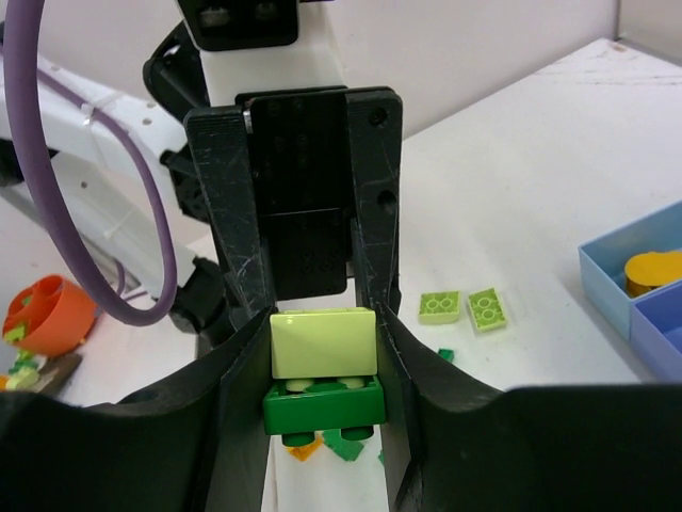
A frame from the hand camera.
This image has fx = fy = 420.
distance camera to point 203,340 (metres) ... 0.66
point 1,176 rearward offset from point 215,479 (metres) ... 0.31
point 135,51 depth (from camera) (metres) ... 0.62
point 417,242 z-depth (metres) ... 0.60
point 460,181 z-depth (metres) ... 0.64
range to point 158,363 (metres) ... 0.67
